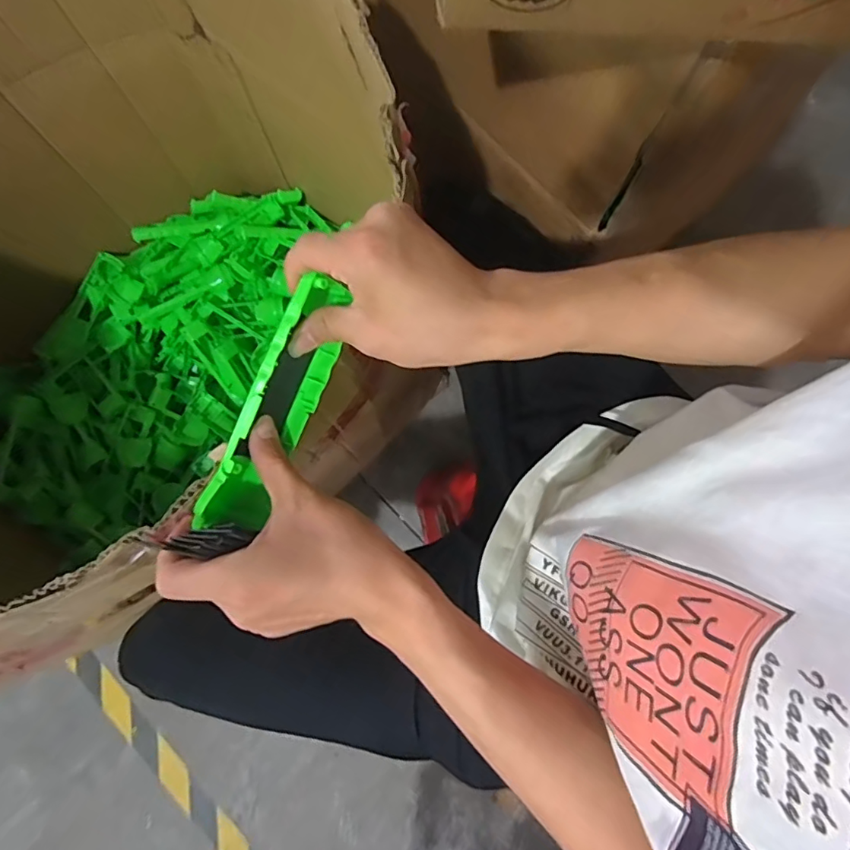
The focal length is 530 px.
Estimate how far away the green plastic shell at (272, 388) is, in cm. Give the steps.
Endpoints: (336, 282), (224, 526)
Real span ≈ 15.7 cm
Apparent span = √((336 − 224)² + (526 − 282)²) = 268 px
Depth = focal length × real span ÷ apparent span = 530 × 15.7 ÷ 268 = 31.0 cm
